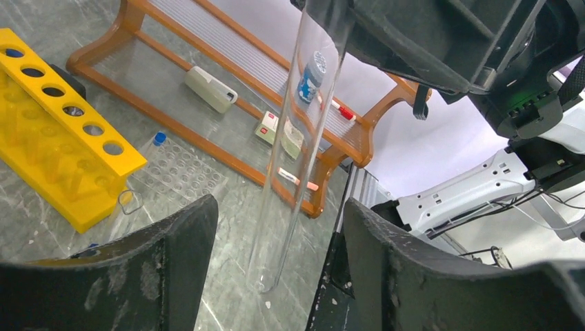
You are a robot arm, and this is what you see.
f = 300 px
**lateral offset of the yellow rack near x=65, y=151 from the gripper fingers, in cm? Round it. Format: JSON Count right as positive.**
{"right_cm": -29}

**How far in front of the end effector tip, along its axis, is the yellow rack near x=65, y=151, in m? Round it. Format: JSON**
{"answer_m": 0.17}

